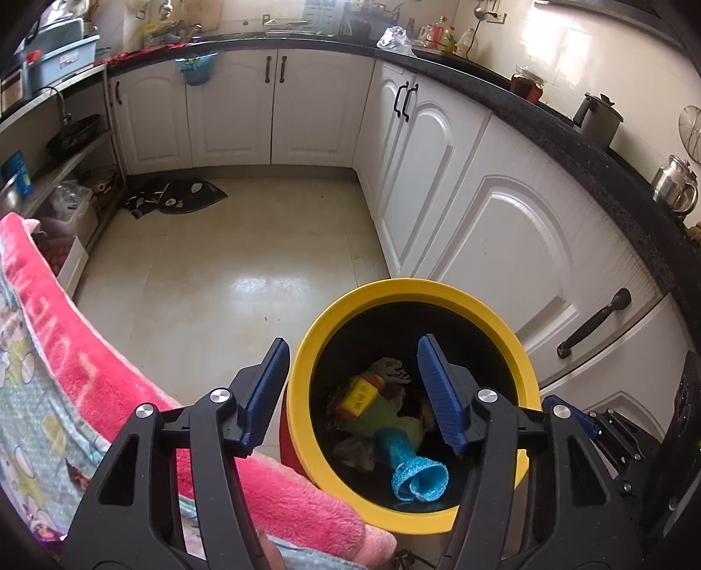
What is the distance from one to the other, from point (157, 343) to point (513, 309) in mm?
915

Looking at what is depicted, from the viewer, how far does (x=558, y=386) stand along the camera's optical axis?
0.25 metres

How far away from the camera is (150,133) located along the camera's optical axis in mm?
894

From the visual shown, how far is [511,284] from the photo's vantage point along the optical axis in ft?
1.19

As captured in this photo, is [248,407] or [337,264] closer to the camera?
[248,407]

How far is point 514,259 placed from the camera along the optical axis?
13.96 inches

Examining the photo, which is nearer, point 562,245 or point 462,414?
point 462,414

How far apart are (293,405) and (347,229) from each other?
1.00m

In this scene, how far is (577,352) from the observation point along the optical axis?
0.23 metres

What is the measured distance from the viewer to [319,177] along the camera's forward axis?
1.33 m

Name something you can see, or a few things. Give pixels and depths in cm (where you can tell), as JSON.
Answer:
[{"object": "patterned cloth", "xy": [26, 394]}, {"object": "black counter", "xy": [569, 131]}, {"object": "pink towel", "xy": [88, 364]}, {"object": "dark mat", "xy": [179, 197], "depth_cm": 108.2}, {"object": "yellow-labelled can", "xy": [361, 394], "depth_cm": 36.7}, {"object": "bin", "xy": [306, 350], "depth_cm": 23.1}]

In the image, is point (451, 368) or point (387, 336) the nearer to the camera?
point (451, 368)

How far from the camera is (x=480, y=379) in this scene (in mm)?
308

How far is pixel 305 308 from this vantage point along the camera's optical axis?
86.2 cm

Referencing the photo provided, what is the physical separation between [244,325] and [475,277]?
65.6cm

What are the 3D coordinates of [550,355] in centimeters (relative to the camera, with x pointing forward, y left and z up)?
(27.5, -26.6, -10.1)

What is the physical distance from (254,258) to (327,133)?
0.68 meters

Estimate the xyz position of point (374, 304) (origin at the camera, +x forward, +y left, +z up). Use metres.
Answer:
(0.293, -0.027, -0.028)
